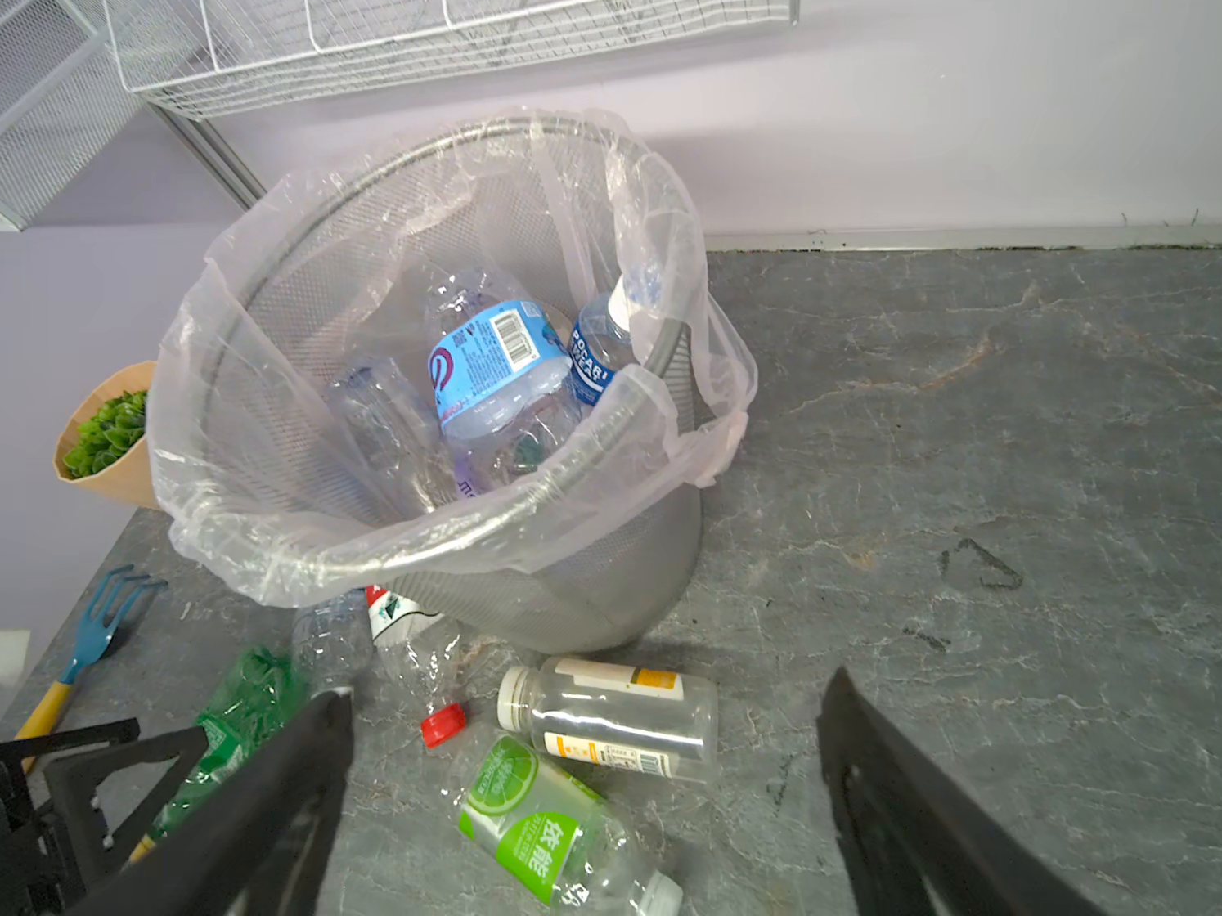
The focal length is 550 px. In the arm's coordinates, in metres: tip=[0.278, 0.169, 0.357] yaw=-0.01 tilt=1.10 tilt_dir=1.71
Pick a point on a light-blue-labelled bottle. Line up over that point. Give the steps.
Light-blue-labelled bottle: pixel (496, 360)
Spot straight below the gripper: (726, 792)
Offset right in the picture ≈ -0.091 m
Offset up in the picture ≈ 0.203 m
Picture right, in the arm's axes = (cos(yaw), sin(yaw)) = (cos(-0.01), sin(-0.01)) = (1.000, -0.010)
Picture up, in the arm's axes = (-sin(yaw), cos(yaw)) = (0.010, 1.000)
Move = offset right · picture right + offset up · picture up = -0.091 · (1.000, -0.010) + 0.203 · (0.010, 1.000) = (-0.089, 0.204) m
Goal = tip + move = (0.278, 0.169) + (-0.089, 0.204) = (0.189, 0.373) m
Length of the move = √((-0.089)² + 0.204²) = 0.223 m
Lined up before moving (within 0.02 m)? 0.223 ≥ 0.02, so no
